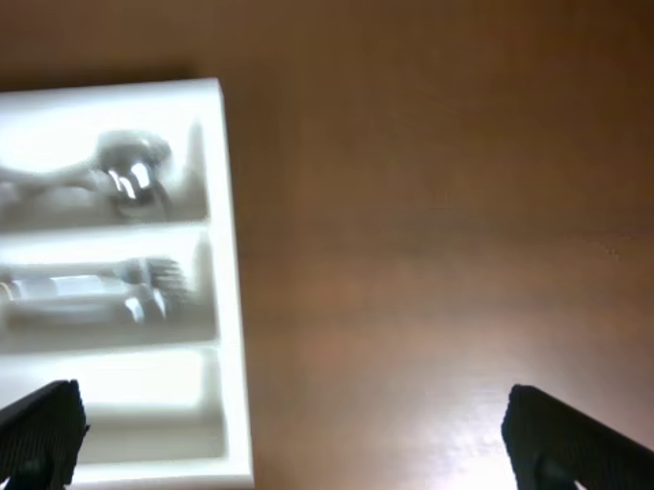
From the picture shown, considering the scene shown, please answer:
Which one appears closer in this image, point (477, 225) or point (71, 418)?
point (71, 418)

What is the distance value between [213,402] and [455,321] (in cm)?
24.6

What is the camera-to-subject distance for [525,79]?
432 mm

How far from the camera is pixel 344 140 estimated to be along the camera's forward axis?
0.419 metres

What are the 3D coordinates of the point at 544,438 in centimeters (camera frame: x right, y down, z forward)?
(3.9, 3.5, 8.4)

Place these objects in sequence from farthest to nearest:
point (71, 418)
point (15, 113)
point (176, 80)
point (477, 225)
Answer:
point (477, 225) → point (176, 80) → point (15, 113) → point (71, 418)

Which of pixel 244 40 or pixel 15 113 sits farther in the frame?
pixel 244 40

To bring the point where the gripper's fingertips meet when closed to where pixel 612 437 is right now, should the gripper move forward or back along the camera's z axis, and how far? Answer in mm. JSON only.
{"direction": "back", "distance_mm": 23}

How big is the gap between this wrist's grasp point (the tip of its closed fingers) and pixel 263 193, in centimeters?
33.4

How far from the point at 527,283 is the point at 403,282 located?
12.1cm

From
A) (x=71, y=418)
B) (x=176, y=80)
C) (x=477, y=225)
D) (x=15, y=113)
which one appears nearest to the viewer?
(x=71, y=418)

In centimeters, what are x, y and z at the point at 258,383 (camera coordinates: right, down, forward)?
(-6.7, 13.4, 42.4)

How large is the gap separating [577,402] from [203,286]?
1.258 ft

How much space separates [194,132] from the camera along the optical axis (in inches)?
15.54

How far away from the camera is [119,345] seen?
37.2cm

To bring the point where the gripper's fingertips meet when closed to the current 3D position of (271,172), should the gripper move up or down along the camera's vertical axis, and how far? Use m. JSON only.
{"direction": "up", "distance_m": 0.103}

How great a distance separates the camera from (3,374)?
1.301 ft

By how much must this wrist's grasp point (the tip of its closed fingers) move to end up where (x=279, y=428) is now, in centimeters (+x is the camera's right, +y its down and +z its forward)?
(-3.8, 14.4, 33.4)

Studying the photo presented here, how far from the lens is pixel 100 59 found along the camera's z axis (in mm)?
392

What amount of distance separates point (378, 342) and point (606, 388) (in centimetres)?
23.3

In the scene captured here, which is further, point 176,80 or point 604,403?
point 604,403

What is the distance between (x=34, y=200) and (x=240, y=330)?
22.9 centimetres

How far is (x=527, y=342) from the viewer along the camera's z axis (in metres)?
0.447

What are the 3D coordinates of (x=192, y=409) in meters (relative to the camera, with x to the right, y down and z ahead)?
(-0.129, 0.158, 0.415)

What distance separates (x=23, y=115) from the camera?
34.8 cm

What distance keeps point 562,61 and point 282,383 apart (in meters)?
0.406

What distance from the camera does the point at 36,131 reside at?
0.375 meters
